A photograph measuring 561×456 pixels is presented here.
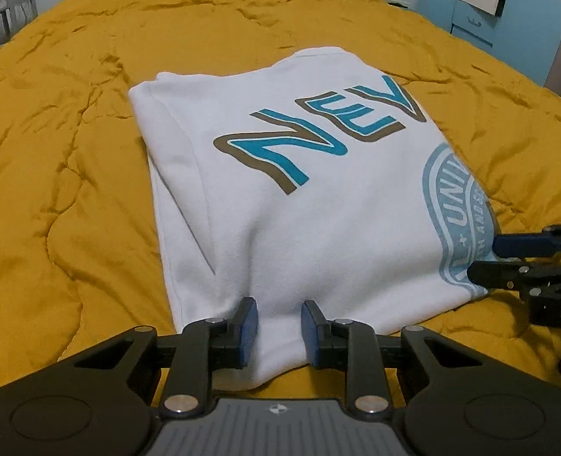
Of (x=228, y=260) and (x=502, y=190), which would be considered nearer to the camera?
(x=228, y=260)

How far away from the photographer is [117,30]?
0.609m

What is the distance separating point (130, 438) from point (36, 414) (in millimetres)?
23

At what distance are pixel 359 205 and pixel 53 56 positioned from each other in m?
0.717

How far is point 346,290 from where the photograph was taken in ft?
0.506

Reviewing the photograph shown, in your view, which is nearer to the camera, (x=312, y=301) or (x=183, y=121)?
(x=312, y=301)

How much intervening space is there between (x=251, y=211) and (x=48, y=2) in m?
2.209

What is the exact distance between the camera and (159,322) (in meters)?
0.147

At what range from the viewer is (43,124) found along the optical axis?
29.1 centimetres

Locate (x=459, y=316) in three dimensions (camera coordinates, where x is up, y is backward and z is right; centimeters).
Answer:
(-5.1, -16.1, 10.4)

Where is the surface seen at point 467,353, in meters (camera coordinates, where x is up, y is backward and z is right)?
(-0.036, -0.076, 0.053)

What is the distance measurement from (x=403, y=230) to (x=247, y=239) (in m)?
0.090

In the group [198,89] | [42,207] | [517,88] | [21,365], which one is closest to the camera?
[21,365]

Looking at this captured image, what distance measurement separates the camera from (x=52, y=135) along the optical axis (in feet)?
0.896

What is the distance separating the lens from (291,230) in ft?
0.557

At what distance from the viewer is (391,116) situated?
260 mm

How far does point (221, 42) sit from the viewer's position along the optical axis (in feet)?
1.628

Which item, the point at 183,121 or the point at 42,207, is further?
the point at 183,121

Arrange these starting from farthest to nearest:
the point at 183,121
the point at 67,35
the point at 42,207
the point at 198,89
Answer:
the point at 67,35 > the point at 198,89 > the point at 183,121 > the point at 42,207

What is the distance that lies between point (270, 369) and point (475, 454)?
104 mm

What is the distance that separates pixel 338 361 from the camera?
9.9 centimetres

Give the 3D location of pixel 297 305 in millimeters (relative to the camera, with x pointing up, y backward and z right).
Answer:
(-36, -149, 8)

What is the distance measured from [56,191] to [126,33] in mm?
589
